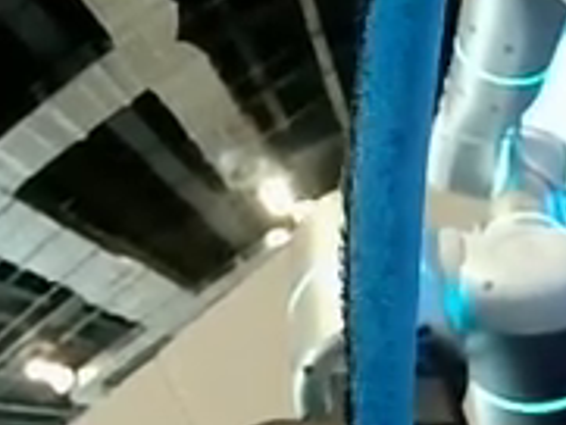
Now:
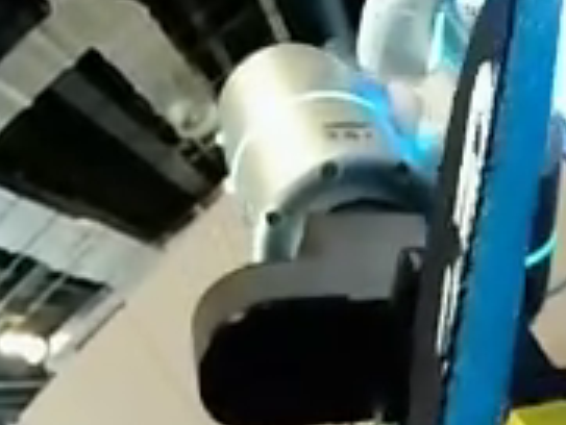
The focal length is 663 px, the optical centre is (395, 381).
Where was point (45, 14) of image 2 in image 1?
[107, 49]
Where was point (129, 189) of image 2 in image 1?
[173, 233]
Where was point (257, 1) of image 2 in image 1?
[316, 59]
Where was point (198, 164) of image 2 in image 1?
[242, 216]
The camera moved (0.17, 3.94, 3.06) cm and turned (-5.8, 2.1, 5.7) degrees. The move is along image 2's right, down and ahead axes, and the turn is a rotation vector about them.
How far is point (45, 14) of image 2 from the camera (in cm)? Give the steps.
Same point in image 1: (107, 49)
Lens distortion: too large to triangulate
Depth ≈ 393.2 cm
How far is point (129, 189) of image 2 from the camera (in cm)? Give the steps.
Same point in image 1: (173, 233)
Lens distortion: too large to triangulate
Depth ≈ 666.1 cm
